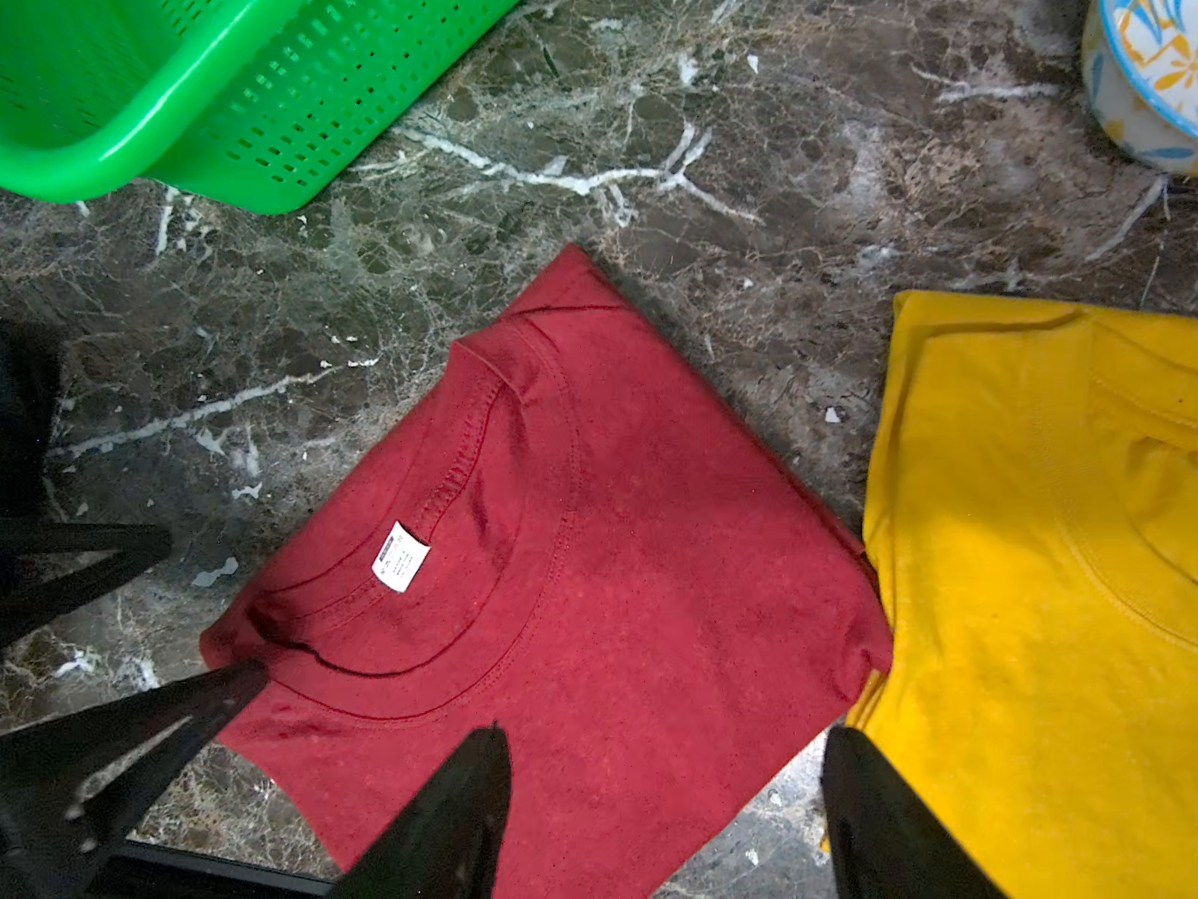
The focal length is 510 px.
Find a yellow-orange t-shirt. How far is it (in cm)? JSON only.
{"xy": [1128, 711], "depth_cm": 19.5}
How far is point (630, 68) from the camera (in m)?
0.247
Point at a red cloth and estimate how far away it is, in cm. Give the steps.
Pixel: (638, 609)
Edges: (322, 842), (750, 432)
Apparent span = √((750 - 322)² + (842 - 432)²) = 593 px
True span ≈ 27.4 cm
Distance = focal length · true span / apparent span = 510 · 27.4 / 593 = 23.6 cm
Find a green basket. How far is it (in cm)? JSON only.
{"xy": [218, 91], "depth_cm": 17.5}
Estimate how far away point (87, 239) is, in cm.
29.1
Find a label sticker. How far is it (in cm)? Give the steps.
Pixel: (400, 559)
Edges: (384, 584), (412, 537)
Apparent span = √((412 - 384)² + (584 - 537)²) = 55 px
True span ≈ 2.4 cm
Distance = focal length · true span / apparent span = 510 · 2.4 / 55 = 22.3 cm
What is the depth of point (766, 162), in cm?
23.6
